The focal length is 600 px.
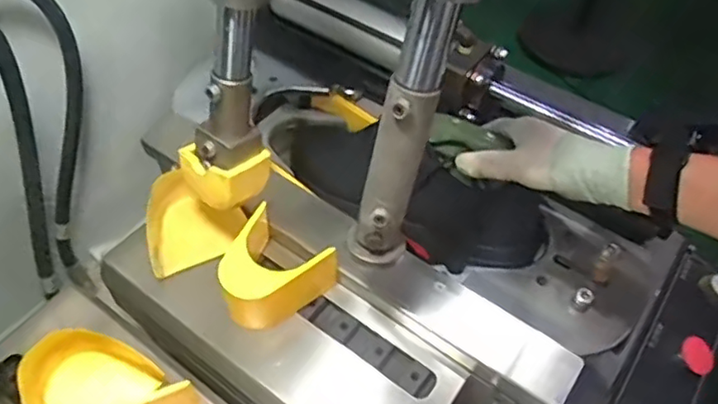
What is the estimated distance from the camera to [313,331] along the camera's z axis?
55.7 centimetres

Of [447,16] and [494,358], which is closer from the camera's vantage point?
[447,16]

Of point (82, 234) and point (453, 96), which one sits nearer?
point (453, 96)

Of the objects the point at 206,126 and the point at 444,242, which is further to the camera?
the point at 444,242

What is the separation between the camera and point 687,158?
0.48 m

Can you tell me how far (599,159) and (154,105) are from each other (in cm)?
55.5

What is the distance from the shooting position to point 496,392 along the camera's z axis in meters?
0.53

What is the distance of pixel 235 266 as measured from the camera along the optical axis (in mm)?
535

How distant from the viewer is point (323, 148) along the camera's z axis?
75.3cm

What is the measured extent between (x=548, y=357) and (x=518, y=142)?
0.20 meters

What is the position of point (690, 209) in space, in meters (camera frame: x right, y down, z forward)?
(0.261, 0.006, 0.477)

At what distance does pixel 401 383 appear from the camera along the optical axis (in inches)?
20.96

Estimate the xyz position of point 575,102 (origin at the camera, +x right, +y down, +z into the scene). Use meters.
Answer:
(0.274, -0.126, 0.763)

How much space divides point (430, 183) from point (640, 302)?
227 mm

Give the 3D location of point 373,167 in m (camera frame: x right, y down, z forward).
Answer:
(0.010, -0.025, 0.437)

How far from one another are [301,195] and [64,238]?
1.035 ft

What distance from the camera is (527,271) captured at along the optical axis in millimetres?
589

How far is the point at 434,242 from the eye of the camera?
0.62 m

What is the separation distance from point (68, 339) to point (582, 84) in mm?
1956

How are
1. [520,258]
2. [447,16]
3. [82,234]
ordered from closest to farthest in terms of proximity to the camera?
[447,16] → [520,258] → [82,234]

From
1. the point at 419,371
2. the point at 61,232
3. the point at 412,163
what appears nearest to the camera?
the point at 412,163

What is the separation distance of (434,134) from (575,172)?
0.494ft

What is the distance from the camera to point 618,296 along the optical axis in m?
0.57
